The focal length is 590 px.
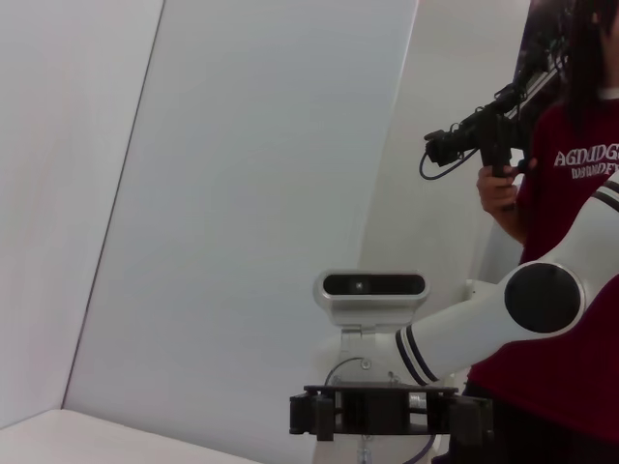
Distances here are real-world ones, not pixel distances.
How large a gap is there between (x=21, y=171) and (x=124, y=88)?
237 millimetres

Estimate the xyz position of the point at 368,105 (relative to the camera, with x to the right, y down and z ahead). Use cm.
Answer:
(9.9, -19.7, 90.0)

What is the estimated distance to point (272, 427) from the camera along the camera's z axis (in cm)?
89.0

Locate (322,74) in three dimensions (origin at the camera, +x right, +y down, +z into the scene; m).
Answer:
(0.030, -0.244, 0.899)

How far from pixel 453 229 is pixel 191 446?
1348 mm

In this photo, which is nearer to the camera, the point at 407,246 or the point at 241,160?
the point at 241,160

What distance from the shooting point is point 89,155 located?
79.9 cm

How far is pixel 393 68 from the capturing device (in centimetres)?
90.0

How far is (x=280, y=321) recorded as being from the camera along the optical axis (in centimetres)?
89.6

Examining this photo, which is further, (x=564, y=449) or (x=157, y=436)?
(x=564, y=449)

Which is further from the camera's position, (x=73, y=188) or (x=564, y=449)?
(x=564, y=449)

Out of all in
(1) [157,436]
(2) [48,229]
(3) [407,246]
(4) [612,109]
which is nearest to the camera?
(2) [48,229]

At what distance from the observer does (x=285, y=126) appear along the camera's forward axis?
2.950 ft

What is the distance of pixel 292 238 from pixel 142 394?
327mm

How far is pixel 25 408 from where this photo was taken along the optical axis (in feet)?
2.61

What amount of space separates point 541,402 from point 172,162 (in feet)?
2.51

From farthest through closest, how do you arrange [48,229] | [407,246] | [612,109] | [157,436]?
1. [407,246]
2. [612,109]
3. [157,436]
4. [48,229]

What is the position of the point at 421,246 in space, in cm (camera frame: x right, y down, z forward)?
(39.8, 4.1, 198.8)

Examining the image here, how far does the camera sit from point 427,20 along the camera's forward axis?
198.7 cm

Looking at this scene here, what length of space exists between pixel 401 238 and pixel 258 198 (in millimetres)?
1163

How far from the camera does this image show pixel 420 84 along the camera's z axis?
6.535 feet

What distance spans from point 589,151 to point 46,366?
37.56 inches

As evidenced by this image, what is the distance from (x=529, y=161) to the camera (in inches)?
46.14
